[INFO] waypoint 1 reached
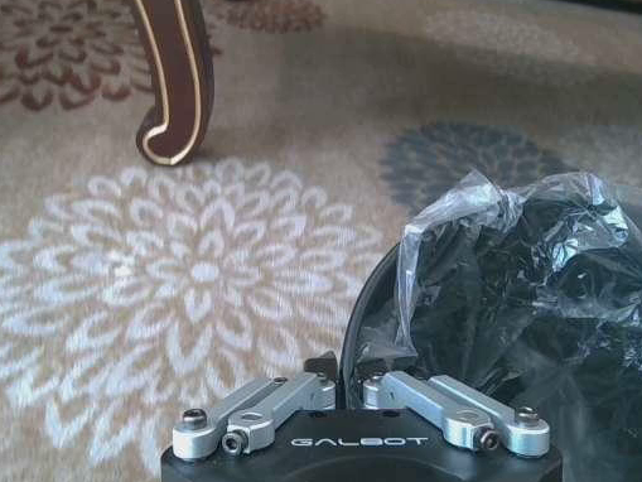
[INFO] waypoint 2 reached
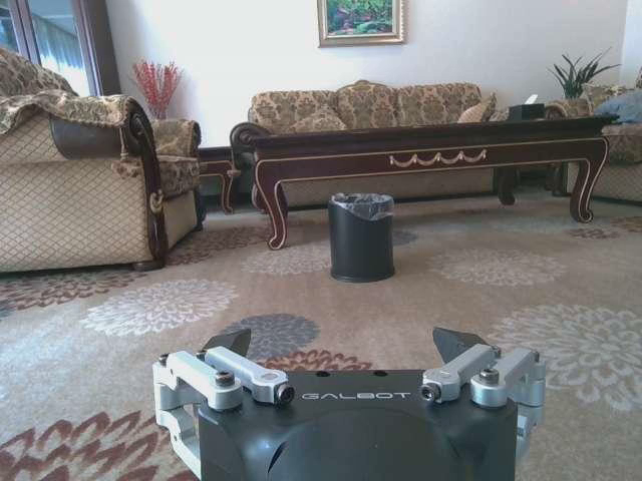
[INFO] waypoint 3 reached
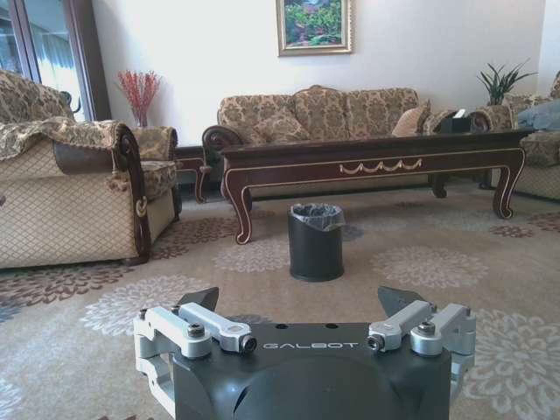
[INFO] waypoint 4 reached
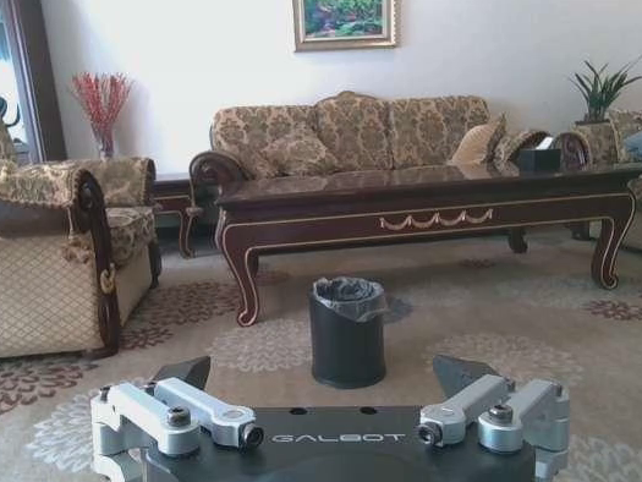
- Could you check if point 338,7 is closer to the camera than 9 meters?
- yes
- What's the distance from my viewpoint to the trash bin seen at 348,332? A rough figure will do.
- 1.33 meters
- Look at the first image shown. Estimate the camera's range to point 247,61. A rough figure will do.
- 0.96 meters
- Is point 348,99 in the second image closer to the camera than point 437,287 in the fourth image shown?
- no
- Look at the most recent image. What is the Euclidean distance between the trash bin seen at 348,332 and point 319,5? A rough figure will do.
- 3.07 meters
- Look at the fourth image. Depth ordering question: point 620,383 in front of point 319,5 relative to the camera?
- yes
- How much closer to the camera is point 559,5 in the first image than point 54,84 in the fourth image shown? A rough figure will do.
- 1.84 meters
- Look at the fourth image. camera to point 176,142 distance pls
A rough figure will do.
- 3.70 meters
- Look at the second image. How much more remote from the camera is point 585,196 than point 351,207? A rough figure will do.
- 0.66 meters
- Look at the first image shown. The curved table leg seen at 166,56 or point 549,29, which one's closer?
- the curved table leg seen at 166,56
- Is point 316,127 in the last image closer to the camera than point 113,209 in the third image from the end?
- no
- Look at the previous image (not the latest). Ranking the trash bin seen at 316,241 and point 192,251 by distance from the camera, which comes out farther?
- point 192,251
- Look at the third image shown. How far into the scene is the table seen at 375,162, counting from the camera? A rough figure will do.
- 1.85 meters
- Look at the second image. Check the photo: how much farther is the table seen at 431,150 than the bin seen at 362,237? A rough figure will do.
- 0.53 meters
